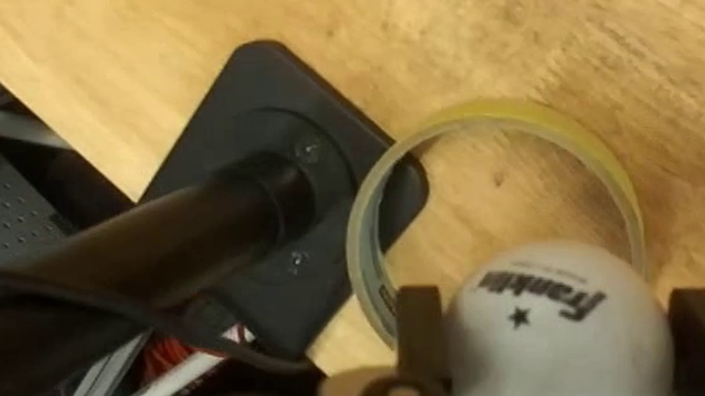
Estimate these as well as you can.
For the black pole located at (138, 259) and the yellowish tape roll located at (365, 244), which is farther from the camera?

The yellowish tape roll

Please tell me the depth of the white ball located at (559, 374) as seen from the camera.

About 148 mm

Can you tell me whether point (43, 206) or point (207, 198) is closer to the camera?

Point (207, 198)

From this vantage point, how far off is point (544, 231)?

About 284 mm

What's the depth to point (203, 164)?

About 308 mm

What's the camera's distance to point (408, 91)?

About 289 mm

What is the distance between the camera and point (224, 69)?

About 300 mm

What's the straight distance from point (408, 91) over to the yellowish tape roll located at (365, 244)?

About 48 mm

